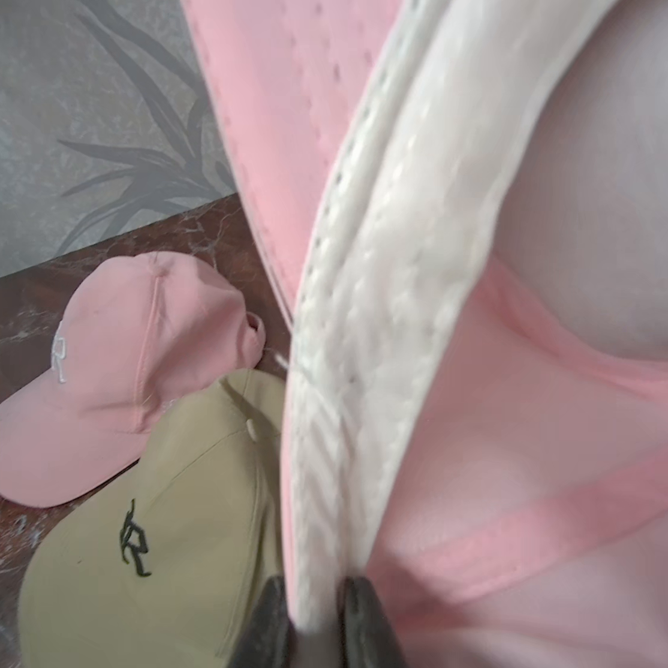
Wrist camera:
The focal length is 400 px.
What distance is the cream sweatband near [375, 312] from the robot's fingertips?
65 millimeters.
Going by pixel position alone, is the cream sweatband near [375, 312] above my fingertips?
Yes.
